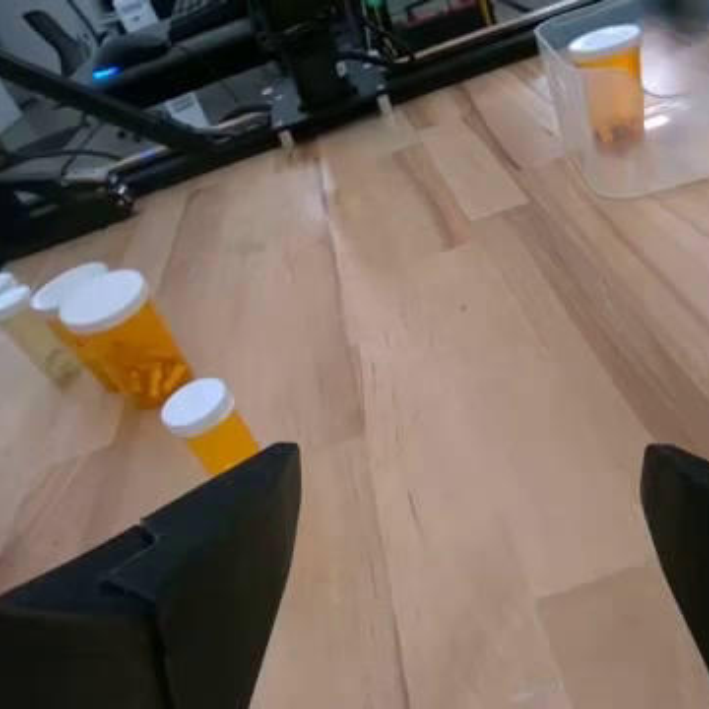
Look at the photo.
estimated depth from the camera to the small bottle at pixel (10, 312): 0.385 m.
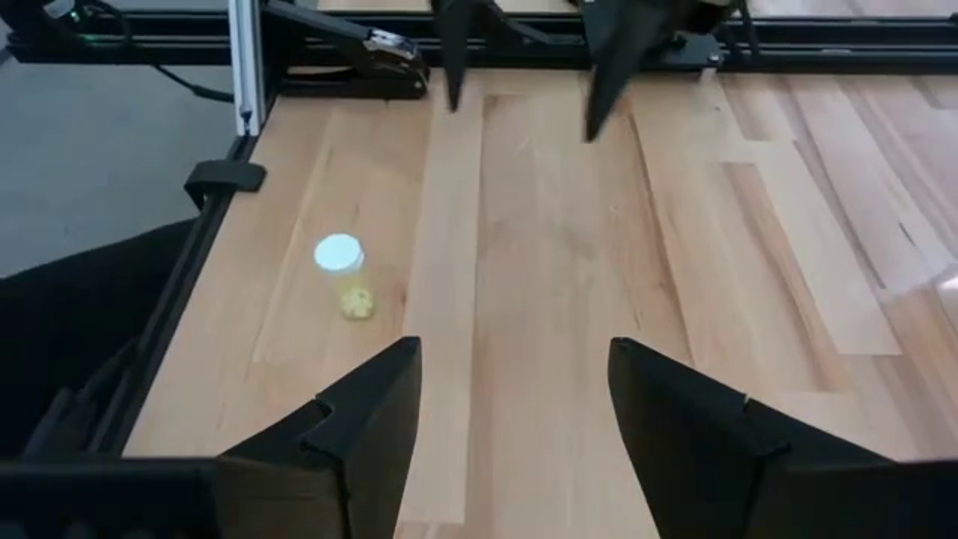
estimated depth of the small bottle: 0.278 m.
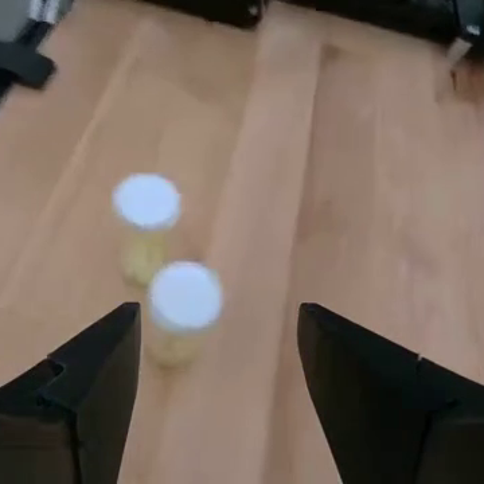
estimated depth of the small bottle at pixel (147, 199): 0.178 m.
